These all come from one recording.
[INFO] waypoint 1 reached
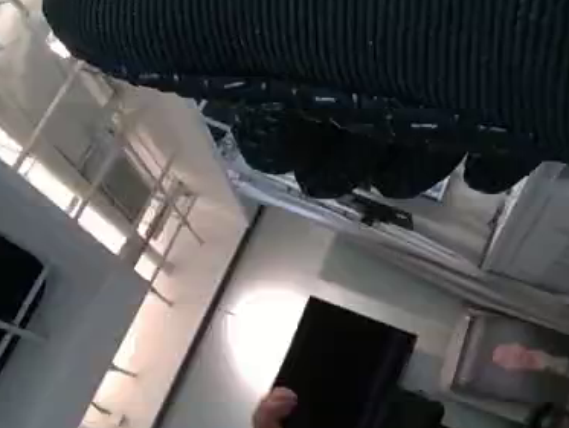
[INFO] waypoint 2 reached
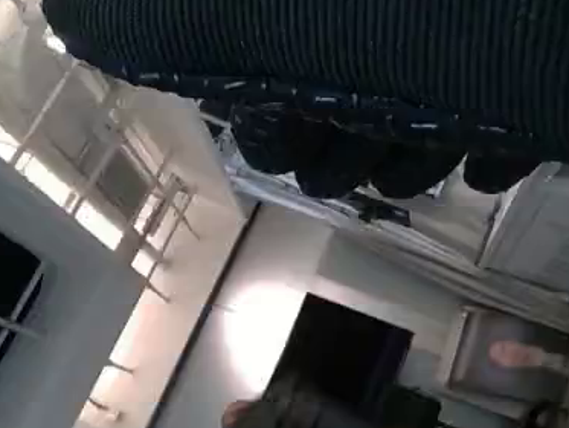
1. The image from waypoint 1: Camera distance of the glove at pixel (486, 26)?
72 mm
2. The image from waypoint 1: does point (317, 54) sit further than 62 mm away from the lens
Yes
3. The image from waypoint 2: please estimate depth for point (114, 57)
98 mm
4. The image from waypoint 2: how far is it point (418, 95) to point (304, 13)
20 mm
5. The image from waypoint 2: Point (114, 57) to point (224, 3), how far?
20 mm
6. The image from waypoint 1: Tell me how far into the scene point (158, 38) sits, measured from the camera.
91 mm
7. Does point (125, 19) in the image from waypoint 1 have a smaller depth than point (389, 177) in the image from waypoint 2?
Yes
